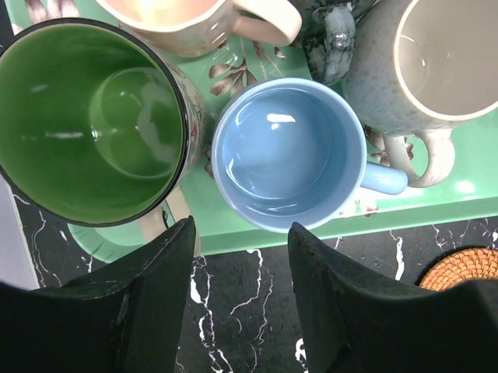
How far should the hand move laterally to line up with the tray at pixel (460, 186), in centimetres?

right by 19.6

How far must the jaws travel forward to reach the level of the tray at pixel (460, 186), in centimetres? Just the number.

9.6

